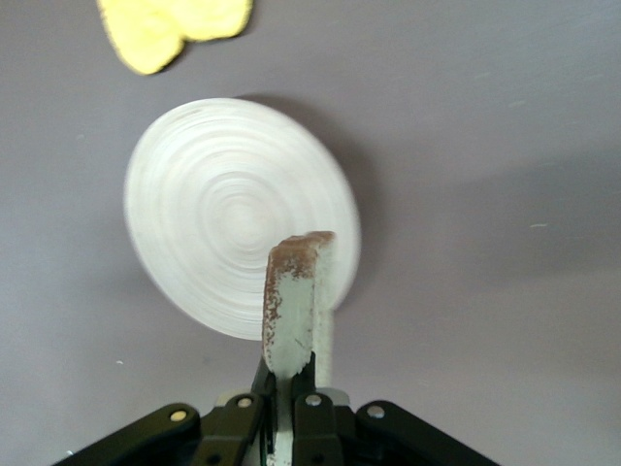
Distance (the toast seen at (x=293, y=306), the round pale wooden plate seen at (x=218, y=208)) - 37 cm
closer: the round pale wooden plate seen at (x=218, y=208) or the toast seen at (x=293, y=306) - the toast
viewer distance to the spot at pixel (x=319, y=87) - 40 cm
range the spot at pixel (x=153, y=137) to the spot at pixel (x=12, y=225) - 39 cm
